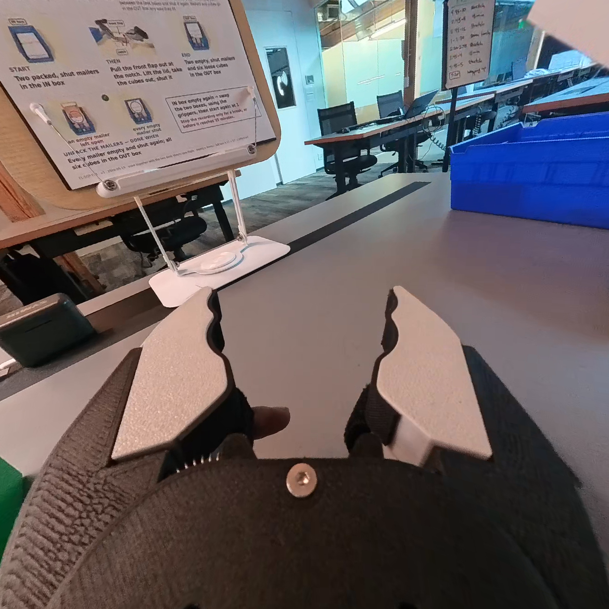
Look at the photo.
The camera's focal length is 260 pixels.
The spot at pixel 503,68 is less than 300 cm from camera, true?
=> No.
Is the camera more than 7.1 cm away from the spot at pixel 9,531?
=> Yes.
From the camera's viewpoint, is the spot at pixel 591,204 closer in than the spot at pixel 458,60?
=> Yes.
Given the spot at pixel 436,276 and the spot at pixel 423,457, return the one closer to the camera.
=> The spot at pixel 423,457.
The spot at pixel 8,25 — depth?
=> Approx. 24.9 cm.
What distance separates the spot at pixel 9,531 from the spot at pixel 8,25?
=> Approx. 43.4 cm.
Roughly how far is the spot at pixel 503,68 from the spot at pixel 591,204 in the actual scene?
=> Approx. 703.4 cm.
